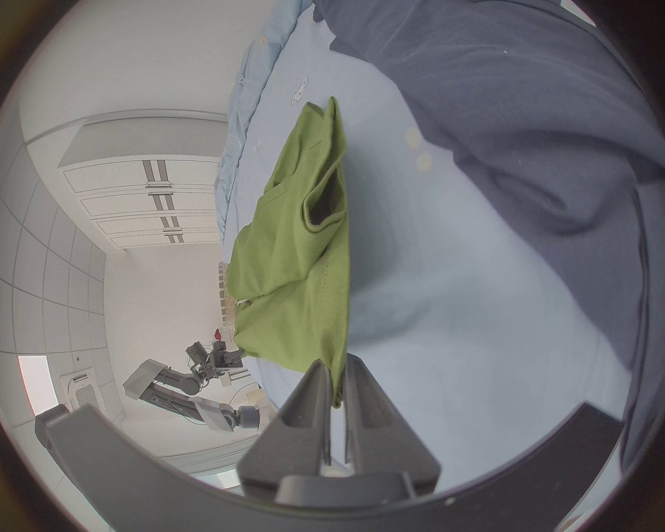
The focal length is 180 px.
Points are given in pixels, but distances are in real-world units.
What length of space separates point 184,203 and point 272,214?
6.145 ft

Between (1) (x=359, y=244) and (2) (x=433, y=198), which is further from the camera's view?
(1) (x=359, y=244)

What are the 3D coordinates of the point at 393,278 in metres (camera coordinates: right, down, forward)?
(0.041, 0.008, 0.115)

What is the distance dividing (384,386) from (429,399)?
0.039 m

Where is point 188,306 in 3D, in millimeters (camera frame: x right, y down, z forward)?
(-2551, 701, 2630)

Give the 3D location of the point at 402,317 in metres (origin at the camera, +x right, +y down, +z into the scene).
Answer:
(0.047, 0.034, 0.111)

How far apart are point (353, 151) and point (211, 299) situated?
357.1cm

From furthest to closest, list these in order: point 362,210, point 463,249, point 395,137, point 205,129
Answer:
point 205,129, point 362,210, point 395,137, point 463,249

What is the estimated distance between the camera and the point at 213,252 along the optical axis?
109.05 inches

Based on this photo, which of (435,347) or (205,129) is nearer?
(435,347)

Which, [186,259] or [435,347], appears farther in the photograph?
[186,259]

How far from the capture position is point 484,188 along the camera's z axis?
64mm

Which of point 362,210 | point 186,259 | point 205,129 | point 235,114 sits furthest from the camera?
point 186,259

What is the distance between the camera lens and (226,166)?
2.246 ft

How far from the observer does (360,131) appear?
0.407 feet

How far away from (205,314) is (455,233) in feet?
12.185

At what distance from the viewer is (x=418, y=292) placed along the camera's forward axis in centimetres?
10.1

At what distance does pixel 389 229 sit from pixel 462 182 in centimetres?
5.3

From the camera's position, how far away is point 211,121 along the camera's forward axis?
1.122 meters

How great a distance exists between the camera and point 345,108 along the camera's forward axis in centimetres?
13.4

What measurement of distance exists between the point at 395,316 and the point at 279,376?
34.9 cm

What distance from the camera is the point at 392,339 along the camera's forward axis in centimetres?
11.9

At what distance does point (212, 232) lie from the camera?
81.34 inches
